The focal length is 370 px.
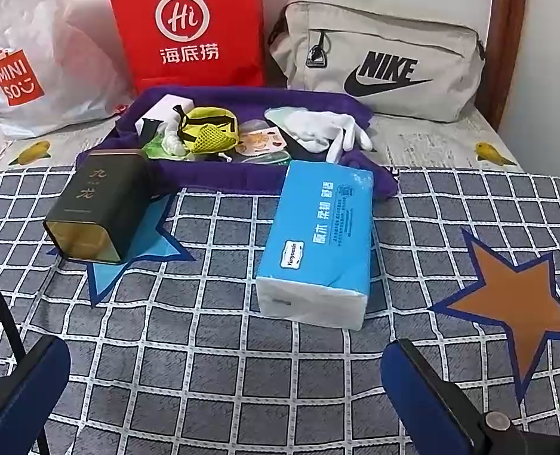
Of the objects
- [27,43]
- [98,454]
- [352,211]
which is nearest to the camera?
[98,454]

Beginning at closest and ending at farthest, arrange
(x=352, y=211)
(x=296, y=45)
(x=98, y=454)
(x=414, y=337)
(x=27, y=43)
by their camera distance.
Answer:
(x=98, y=454) → (x=414, y=337) → (x=352, y=211) → (x=27, y=43) → (x=296, y=45)

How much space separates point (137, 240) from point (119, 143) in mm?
169

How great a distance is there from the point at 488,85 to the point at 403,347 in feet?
2.638

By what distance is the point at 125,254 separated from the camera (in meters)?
0.360

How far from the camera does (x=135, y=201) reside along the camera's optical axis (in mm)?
374

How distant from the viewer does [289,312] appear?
0.303 meters

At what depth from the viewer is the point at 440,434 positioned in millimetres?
72

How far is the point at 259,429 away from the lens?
0.812 ft

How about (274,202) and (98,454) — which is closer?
(98,454)

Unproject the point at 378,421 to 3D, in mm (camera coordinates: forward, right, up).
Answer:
(238, 77, -141)

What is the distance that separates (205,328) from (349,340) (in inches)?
4.86

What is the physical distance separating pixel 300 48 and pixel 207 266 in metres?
0.395

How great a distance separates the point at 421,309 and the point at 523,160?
559 millimetres

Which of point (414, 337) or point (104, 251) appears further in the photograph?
point (104, 251)

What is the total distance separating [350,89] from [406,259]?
30.4 centimetres

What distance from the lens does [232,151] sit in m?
0.456

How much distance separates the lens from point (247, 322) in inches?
12.07

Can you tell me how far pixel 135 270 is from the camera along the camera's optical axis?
13.47 inches

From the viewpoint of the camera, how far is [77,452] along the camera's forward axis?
21.4 cm

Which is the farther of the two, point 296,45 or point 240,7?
point 296,45

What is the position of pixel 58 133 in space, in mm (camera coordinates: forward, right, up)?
(549, -385, 171)

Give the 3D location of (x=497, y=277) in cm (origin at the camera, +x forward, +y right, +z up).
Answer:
(34.3, 23.5, -5.1)
